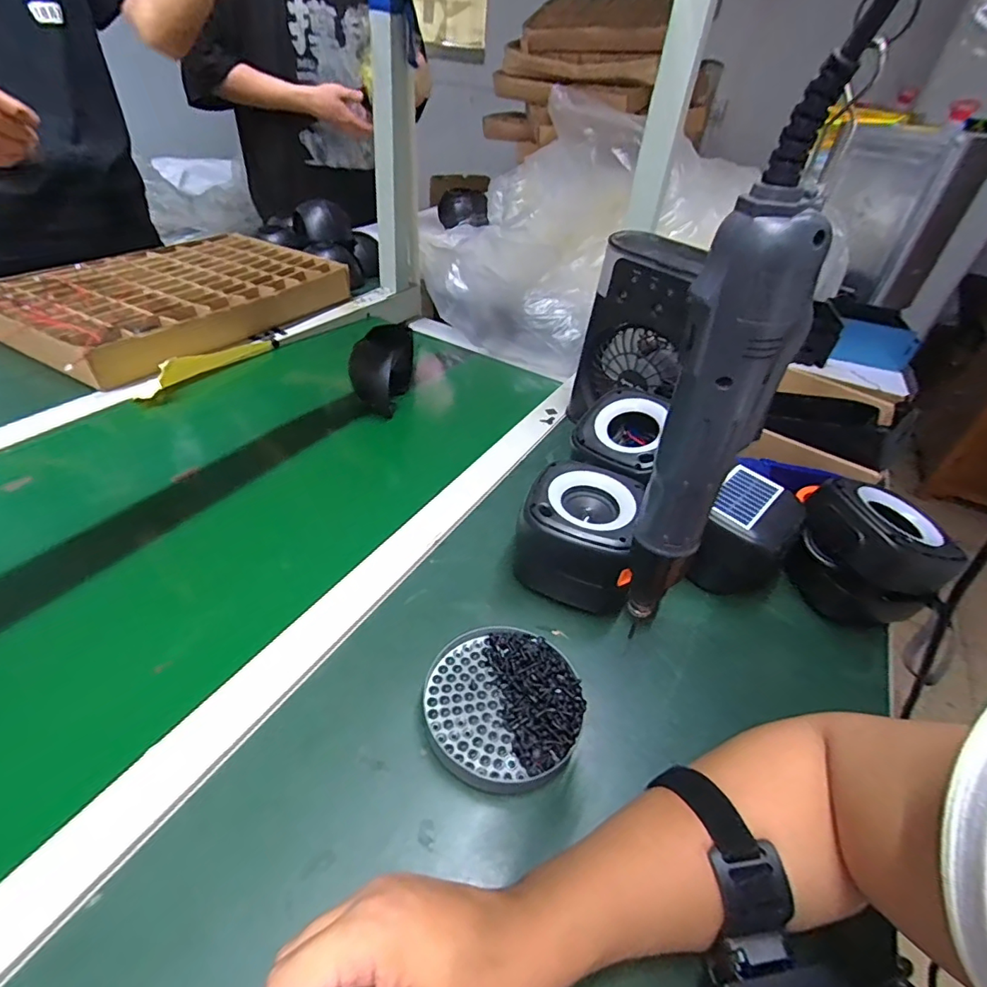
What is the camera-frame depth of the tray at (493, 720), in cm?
38.3
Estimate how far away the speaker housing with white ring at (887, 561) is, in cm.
48.4
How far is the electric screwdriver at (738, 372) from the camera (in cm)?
21.7
